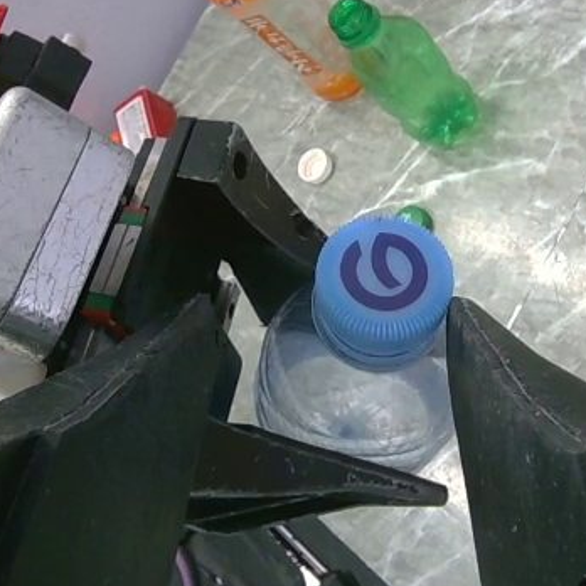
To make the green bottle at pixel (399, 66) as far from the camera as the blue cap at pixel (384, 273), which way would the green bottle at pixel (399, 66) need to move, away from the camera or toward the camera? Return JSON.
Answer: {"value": "toward the camera"}
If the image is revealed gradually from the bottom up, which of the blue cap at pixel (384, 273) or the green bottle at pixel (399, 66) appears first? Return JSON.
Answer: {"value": "the blue cap"}
